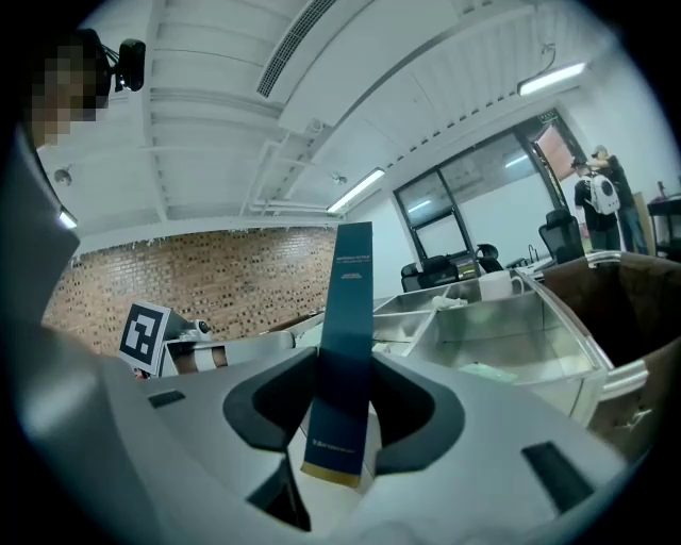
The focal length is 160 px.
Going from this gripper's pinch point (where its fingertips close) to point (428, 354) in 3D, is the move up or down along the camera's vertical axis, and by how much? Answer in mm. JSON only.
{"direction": "down", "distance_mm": 98}

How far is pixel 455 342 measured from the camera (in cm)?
27.9

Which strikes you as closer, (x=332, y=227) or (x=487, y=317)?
(x=487, y=317)

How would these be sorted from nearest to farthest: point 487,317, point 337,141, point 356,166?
point 487,317
point 337,141
point 356,166

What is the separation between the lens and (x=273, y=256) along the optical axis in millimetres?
2533

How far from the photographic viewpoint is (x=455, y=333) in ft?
0.920

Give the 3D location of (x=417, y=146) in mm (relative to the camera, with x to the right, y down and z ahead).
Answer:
(1227, -1995, 2070)

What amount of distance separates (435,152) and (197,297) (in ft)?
13.422

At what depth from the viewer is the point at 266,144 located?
110.3cm

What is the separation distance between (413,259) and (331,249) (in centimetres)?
164.9

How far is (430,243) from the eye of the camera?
276.8 cm

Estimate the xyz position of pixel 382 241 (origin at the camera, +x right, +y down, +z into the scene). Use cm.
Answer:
(81.4, -56.7, 312.3)

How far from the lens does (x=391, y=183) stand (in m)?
2.769

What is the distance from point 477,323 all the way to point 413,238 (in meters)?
2.978

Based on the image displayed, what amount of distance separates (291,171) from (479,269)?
332.2 centimetres

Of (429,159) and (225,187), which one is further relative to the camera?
(429,159)

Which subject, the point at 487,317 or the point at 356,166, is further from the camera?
the point at 356,166

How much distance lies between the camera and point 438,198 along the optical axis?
2438 mm

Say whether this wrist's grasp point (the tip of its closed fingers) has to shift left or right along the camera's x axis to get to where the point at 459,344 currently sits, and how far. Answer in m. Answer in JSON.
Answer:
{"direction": "right", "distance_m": 0.249}

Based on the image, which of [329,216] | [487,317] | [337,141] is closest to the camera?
[487,317]

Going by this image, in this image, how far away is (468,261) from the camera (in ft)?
7.520

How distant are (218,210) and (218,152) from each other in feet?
3.601

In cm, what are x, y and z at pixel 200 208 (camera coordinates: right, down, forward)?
(-214.5, -92.9, 186.6)

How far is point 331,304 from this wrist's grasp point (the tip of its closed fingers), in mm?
29

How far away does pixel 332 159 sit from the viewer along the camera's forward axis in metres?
2.028

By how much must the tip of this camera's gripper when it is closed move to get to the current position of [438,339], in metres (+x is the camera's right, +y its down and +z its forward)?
(0.210, 0.093, 0.182)

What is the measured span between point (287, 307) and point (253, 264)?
2.831 feet
